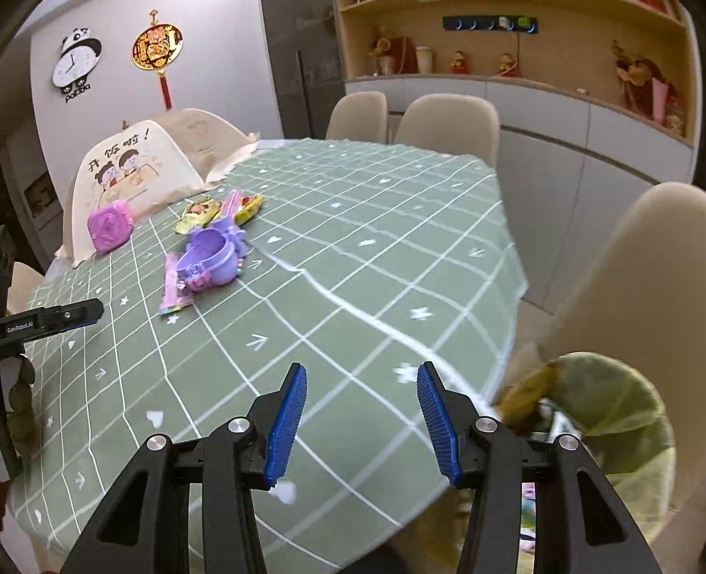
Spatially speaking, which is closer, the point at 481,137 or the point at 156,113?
the point at 481,137

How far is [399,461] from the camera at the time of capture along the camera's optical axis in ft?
0.456

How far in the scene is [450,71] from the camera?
1.078 meters

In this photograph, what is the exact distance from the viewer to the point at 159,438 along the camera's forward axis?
61 millimetres

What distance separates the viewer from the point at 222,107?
1.677m

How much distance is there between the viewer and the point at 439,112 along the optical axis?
81.1 cm

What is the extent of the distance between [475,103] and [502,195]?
454 mm

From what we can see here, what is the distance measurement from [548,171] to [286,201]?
0.978m

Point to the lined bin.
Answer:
(642, 418)

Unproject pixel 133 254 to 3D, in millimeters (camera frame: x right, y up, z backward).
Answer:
(-353, 56, -365)

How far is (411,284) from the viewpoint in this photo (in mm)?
231

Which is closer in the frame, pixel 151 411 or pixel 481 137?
pixel 151 411

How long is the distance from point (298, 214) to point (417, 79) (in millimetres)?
1137

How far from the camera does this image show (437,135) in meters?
0.836

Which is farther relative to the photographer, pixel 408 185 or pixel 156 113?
pixel 156 113

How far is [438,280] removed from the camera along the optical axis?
9.08 inches

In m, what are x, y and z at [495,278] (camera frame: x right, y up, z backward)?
(0.127, 0.008, -0.236)

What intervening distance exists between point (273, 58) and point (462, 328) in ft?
7.759
